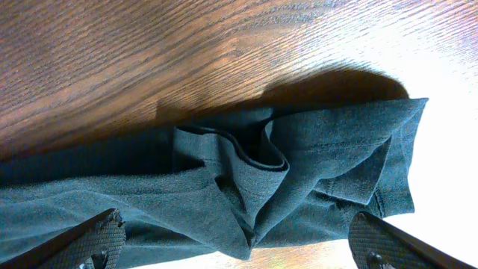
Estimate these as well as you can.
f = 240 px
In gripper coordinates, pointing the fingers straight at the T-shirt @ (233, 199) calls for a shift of 0.003m to the left and 0.041m down.
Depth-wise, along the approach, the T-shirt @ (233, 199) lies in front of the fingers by 0.063m.
